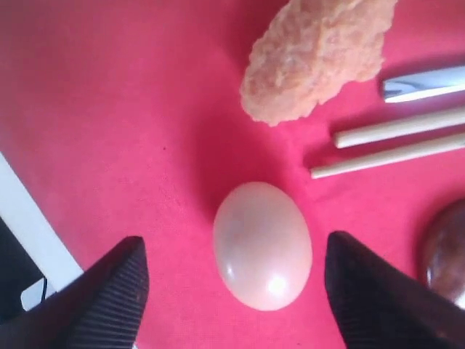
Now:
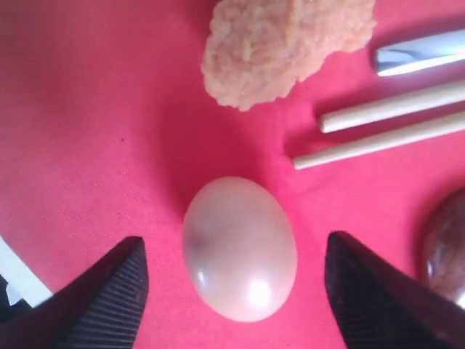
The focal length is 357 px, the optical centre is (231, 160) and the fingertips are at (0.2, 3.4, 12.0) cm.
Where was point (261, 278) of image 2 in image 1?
[280, 272]
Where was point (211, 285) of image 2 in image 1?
[238, 278]
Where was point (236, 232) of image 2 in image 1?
[261, 229]
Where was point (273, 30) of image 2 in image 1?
[301, 62]
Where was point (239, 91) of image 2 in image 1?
[270, 110]
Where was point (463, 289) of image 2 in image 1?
[458, 290]
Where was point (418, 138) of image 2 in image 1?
[420, 155]
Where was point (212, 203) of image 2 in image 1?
[240, 204]
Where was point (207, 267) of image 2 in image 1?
[234, 262]
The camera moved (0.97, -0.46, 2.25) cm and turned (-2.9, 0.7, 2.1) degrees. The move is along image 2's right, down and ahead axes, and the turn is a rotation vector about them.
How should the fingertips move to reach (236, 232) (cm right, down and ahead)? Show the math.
Match in image 1: (261, 229)
Lens distortion: small
With the camera's turn undone = (261, 229) rotated by (2.9, -0.7, -2.1) degrees = (259, 209)
Parallax in x = 259 - 236 = 23 px
Pixels from centre = 259 - 231 = 28 px
Depth = (focal length * move right - pixels from centre * move ahead) / parallax = (357 * 0.97 - 28 * 2.25) / 23 = (346.29 - 63) / 23 = 283.29 / 23 = 12.3 cm
Right of the camera = (x - centre x) * depth / focal length = (236 - 231) * 12.3 / 357 = 0.2 cm
Down from the camera = (y - centre y) * depth / focal length = (232 - 160) * 12.3 / 357 = 2.5 cm
Offset = (right, down, depth) - fingertips = (0.2, 2.5, 12.3) - (0.2, 3.4, 12.0) = (0.0, -0.9, 0.3) cm
Would the fingertips close on that exact spot? maybe
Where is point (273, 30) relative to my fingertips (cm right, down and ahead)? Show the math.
Match in image 1: (301, 62)
Lens distortion: small
With the camera's turn undone = (301, 62) rotated by (2.9, -0.7, -2.1) degrees = (294, 40)
Parallax in x = 294 - 273 = 21 px
Pixels from centre = 294 - 231 = 63 px
Depth = (focal length * move right - pixels from centre * move ahead) / parallax = (357 * 0.97 - 63 * 2.25) / 21 = (346.29 - 141.75) / 21 = 204.54 / 21 = 9.7 cm
Right of the camera = (x - centre x) * depth / focal length = (273 - 231) * 9.7 / 357 = 1.1 cm
Down from the camera = (y - centre y) * depth / focal length = (30 - 160) * 9.7 / 357 = -3.5 cm
Offset = (right, down, depth) - fingertips = (1.1, -3.5, 9.7) - (0.2, 3.4, 12.0) = (0.9, -6.9, -2.3) cm
Would the fingertips close on that exact spot? no
